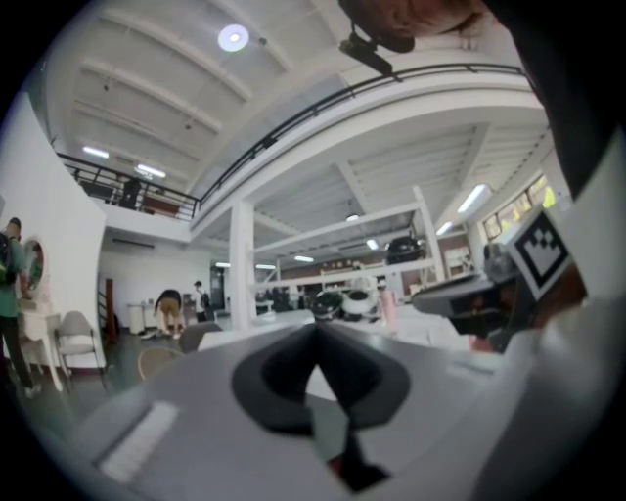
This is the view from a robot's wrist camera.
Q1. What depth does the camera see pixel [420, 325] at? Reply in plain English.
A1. 83 cm, roughly.

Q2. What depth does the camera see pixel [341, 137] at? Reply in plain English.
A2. 120 cm, roughly.

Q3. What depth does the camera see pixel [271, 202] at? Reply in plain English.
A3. 252 cm, roughly.

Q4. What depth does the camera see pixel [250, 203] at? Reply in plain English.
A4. 201 cm, roughly.

